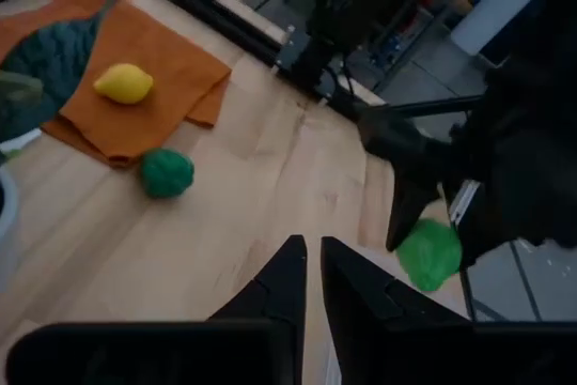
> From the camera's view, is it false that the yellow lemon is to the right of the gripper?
Yes
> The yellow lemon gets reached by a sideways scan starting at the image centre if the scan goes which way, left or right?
Left
